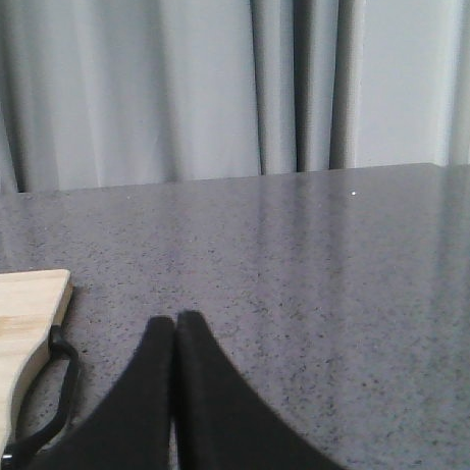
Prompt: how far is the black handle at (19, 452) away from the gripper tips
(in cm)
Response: Distance is 14.7cm.

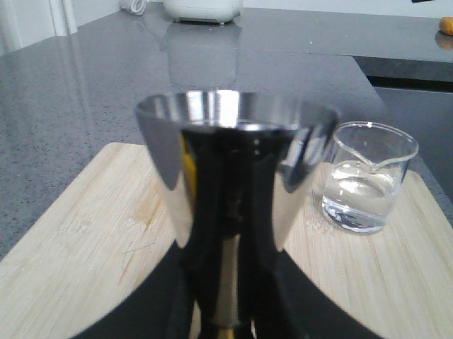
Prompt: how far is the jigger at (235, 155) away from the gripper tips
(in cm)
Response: Distance is 6.3cm.

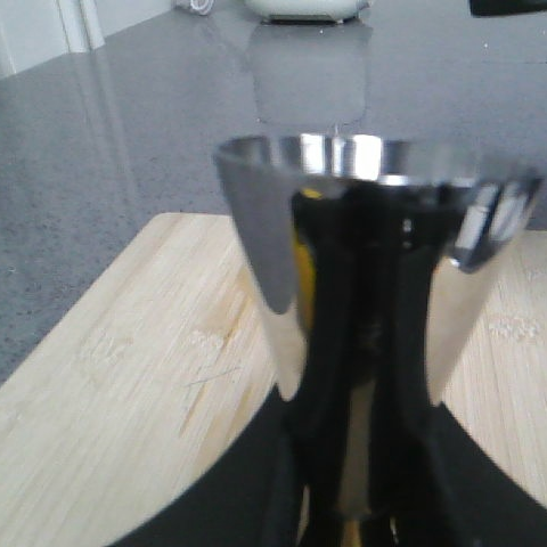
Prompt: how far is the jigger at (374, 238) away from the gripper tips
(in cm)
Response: Distance is 6.6cm.

